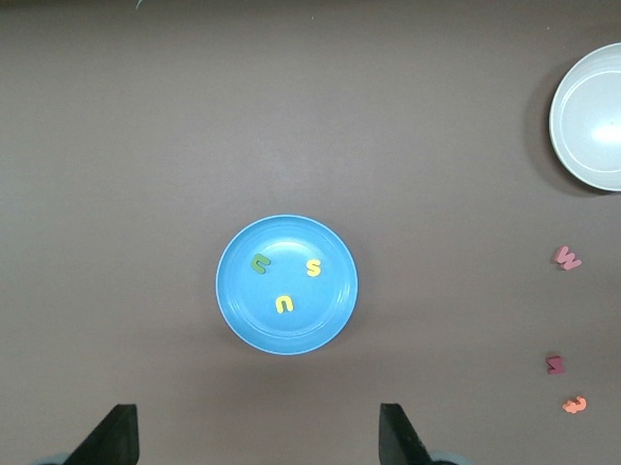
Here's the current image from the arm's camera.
The axial distance from the jaws to the blue plate @ (286, 272) is 0.425 m.
The arm's lateral step to align the jaws with the blue plate @ (286, 272) is 0.010 m to the right.
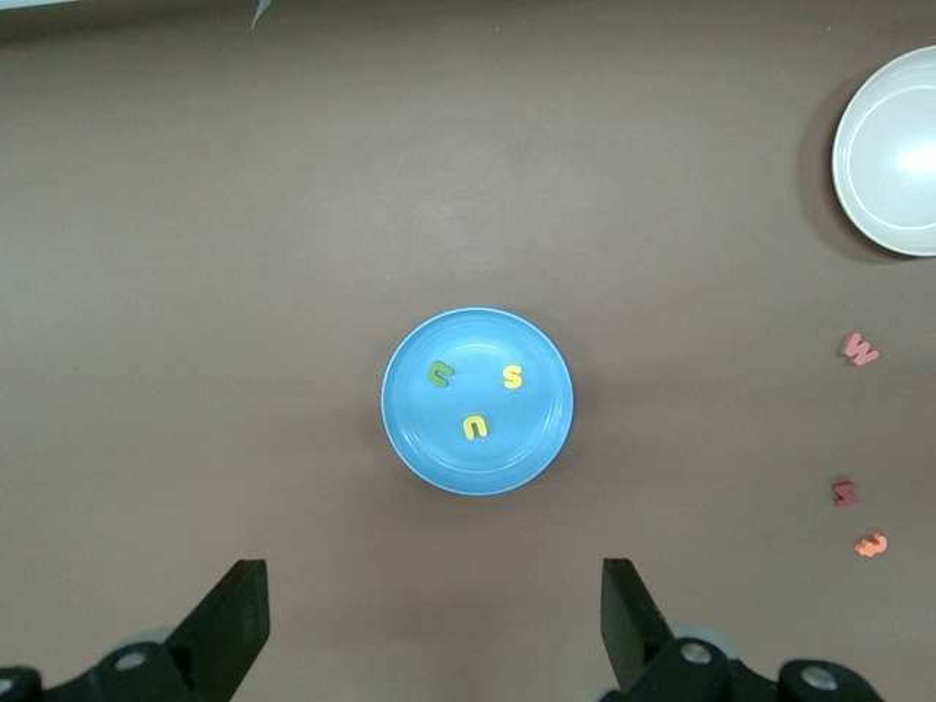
The axial distance from the jaws to the blue plate @ (476, 398) is 0.437 m.
The arm's lateral step to align the jaws with the blue plate @ (476, 398) is 0.013 m to the right.
